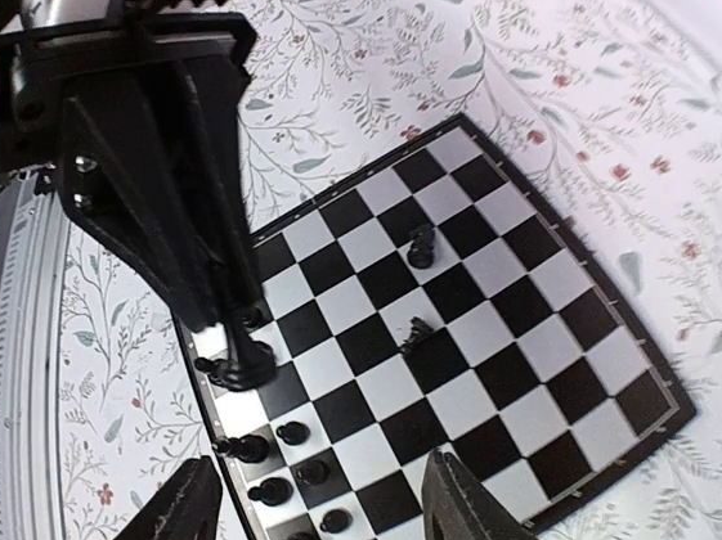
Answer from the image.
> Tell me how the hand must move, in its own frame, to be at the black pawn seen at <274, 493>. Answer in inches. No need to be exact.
Left: 1 inch, down: 6 inches and forward: 4 inches
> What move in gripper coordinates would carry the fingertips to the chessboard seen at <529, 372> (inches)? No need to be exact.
Right: 5 inches, down: 3 inches and forward: 5 inches
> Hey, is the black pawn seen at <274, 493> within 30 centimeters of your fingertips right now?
Yes
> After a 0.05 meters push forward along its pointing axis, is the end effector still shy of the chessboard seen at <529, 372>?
Yes
